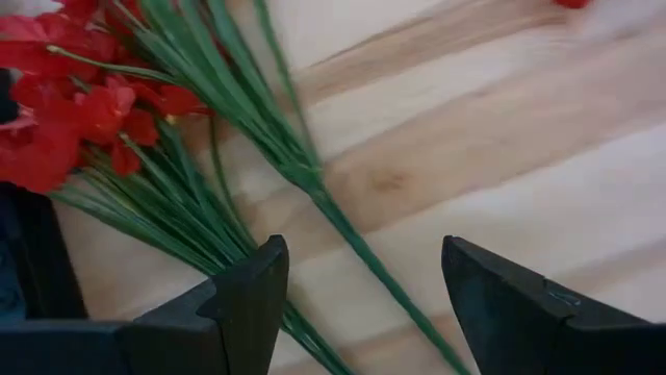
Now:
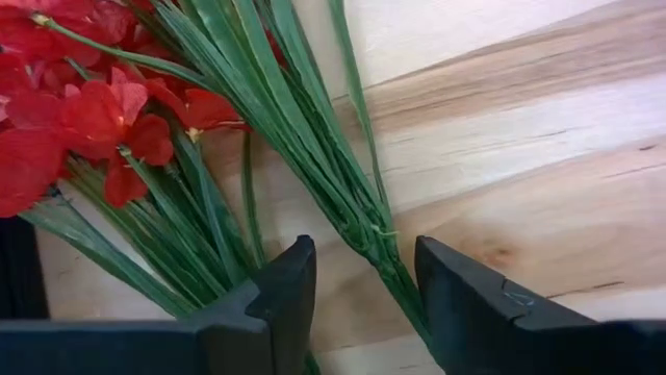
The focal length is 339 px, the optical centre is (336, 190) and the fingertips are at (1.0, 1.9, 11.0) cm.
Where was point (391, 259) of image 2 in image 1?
[319, 188]
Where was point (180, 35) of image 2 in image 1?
[153, 50]
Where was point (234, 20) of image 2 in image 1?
[190, 35]
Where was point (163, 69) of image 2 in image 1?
[143, 74]
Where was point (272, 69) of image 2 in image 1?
[220, 66]
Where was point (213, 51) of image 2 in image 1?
[178, 58]
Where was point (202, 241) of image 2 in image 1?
[188, 198]
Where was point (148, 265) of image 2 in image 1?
[151, 220]
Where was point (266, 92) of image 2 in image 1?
[219, 82]
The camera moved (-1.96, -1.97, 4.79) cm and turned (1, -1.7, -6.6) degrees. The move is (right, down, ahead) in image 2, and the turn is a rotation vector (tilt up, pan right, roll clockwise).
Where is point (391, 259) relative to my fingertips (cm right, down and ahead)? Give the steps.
Same point in image 1: (319, 188)
Lens distortion: small
Corrected for the turn = (319, 188) rotated by (-1, 1.7, 6.6) degrees = (329, 193)
Disparity in y = 193 - 259 = -66 px
Pixels from centre = 193 - 190 = 3 px
Depth = (focal length * move down - pixels from centre * move ahead) / disparity = (339 * (-1.97) - 3 * 4.79) / (-66) = (-667.83 - 14.37) / (-66) = -682.2 / (-66) = 10.3 cm
Right of the camera = (x - centre x) * depth / focal length = (391 - 336) * 10.3 / 339 = 1.7 cm
Down from the camera = (y - centre y) * depth / focal length = (259 - 190) * 10.3 / 339 = 2.1 cm
From the fingertips = (right, down, depth) - fingertips = (1.7, 2.1, 10.3) - (1.0, 1.9, 11.0) = (0.7, 0.2, -0.7) cm
Would the fingertips close on that exact spot? yes
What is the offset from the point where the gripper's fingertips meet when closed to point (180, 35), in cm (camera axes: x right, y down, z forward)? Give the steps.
Same point in image 1: (153, 50)
Lens distortion: small
Corrected for the turn = (153, 50) rotated by (-1, 1.7, 6.6) degrees = (184, 40)
Disparity in y = 40 - 35 = 5 px, too small to triangulate
Estimated depth ~ 11.2 cm
Right of the camera = (x - centre x) * depth / focal length = (180 - 336) * 11.2 / 339 = -5.2 cm
Down from the camera = (y - centre y) * depth / focal length = (35 - 190) * 11.2 / 339 = -5.1 cm
From the fingertips = (right, down, depth) - fingertips = (-5.2, -5.1, 11.2) - (1.0, 1.9, 11.0) = (-6.2, -7.0, 0.2) cm
Would the fingertips close on that exact spot? no
